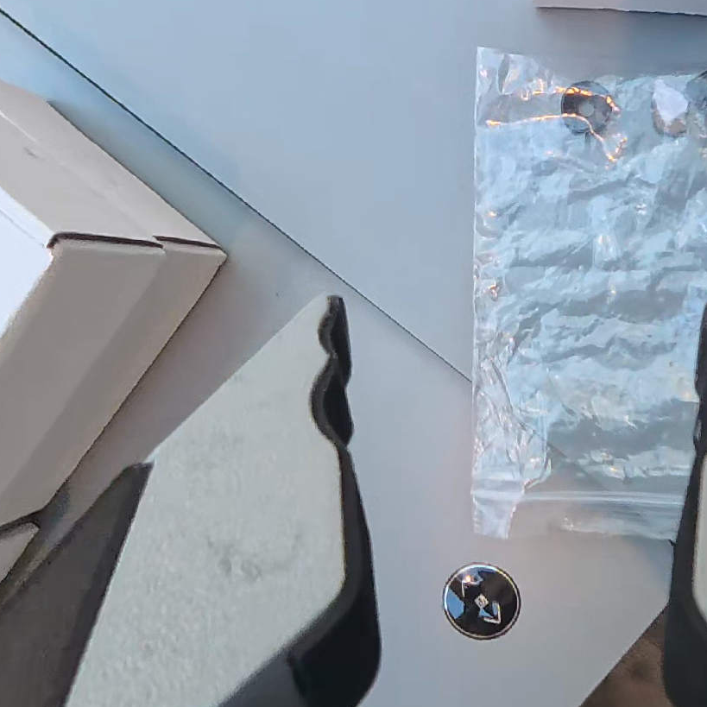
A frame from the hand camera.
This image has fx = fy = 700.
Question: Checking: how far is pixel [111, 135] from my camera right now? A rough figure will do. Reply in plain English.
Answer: Approximately 34 centimetres.

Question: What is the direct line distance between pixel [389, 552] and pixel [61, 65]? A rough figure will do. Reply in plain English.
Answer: Best guess: 25 centimetres.

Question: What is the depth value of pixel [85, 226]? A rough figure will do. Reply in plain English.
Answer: About 24 centimetres from the camera.

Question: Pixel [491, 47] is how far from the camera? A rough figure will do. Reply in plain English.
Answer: 27 centimetres.

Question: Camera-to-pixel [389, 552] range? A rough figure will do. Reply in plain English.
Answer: 31 centimetres from the camera.

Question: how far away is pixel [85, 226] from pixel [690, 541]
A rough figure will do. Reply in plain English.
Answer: My estimate is 22 centimetres.

